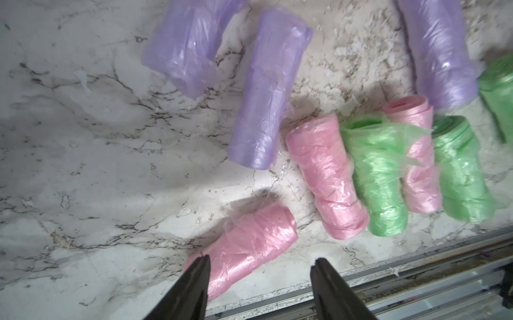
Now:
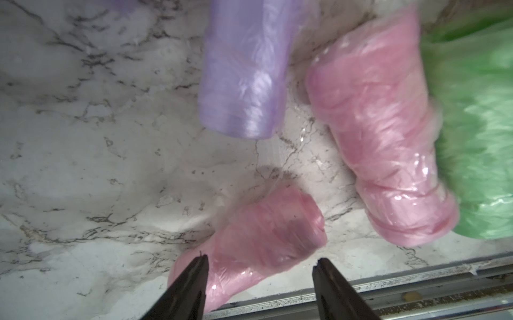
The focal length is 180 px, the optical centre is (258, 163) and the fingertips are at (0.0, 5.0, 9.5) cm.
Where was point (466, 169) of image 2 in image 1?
[369, 192]
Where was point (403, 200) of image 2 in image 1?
[339, 209]
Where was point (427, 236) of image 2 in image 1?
[354, 230]
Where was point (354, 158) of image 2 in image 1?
[312, 184]
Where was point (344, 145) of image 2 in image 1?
[307, 176]
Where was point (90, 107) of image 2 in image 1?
[146, 143]
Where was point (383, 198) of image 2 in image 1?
[329, 208]
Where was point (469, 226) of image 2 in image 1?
[378, 228]
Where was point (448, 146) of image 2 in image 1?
[359, 179]
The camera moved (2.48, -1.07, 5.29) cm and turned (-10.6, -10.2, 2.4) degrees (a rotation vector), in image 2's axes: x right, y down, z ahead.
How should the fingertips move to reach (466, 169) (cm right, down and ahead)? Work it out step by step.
Same point in image 1: (369, 192)
Lens distortion: small
With the camera's turn undone = (369, 192) rotated by (10.6, 10.2, -2.4) degrees = (418, 154)
Shift in x = 418 - 466 = -48 px
Pixels from centre = 418 - 258 = 160 px
Depth = (focal length * move right - pixels from centre * move ahead) / shift = (180 * 2.48 - 160 * 5.29) / (-48) = (446.4 - 846.4) / (-48) = -400 / (-48) = 8.3 cm
Right of the camera = (x - centre x) * depth / focal length = (466 - 258) * 8.3 / 180 = 9.6 cm
Down from the camera = (y - centre y) * depth / focal length = (169 - 163) * 8.3 / 180 = 0.3 cm
Offset = (right, down, depth) - fingertips = (9.6, 0.3, 8.3) - (0.0, 5.0, 9.5) = (9.6, -4.7, -1.2) cm
Is that point where the fingertips would close? no
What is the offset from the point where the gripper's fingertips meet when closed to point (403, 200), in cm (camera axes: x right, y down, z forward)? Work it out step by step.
Same point in image 1: (339, 209)
Lens distortion: small
With the camera's turn undone = (339, 209) rotated by (10.6, 10.2, -2.4) degrees = (380, 173)
Shift in y = 173 - 200 = -27 px
Pixels from centre = 173 - 163 = 10 px
Depth = (focal length * move down - pixels from centre * move ahead) / shift = (180 * (-1.07) - 10 * 5.29) / (-27) = (-192.6 - 52.9) / (-27) = -245.5 / (-27) = 9.1 cm
Right of the camera = (x - centre x) * depth / focal length = (403 - 258) * 9.1 / 180 = 7.3 cm
Down from the camera = (y - centre y) * depth / focal length = (200 - 163) * 9.1 / 180 = 1.9 cm
Offset = (right, down, depth) - fingertips = (7.3, 1.9, 9.1) - (0.0, 5.0, 9.5) = (7.3, -3.1, -0.4) cm
Is that point where the fingertips would close? no
